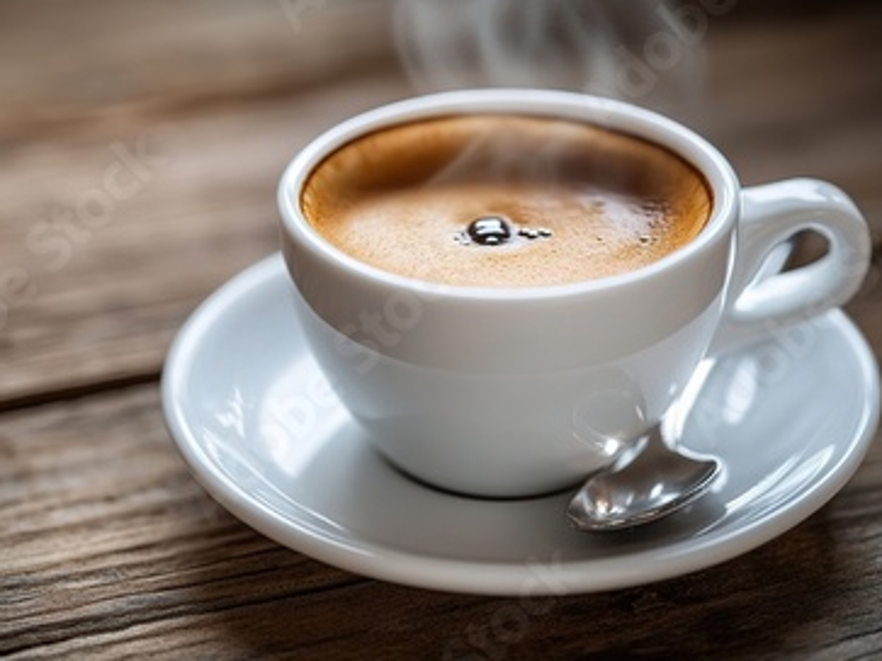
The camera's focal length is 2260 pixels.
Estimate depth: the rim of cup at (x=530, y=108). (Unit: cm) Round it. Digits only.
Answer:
44
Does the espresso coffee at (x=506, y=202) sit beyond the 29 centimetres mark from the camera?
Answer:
yep
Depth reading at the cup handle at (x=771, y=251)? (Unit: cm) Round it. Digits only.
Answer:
42
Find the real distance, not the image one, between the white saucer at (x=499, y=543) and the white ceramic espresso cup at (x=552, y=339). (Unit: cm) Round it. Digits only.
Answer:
4
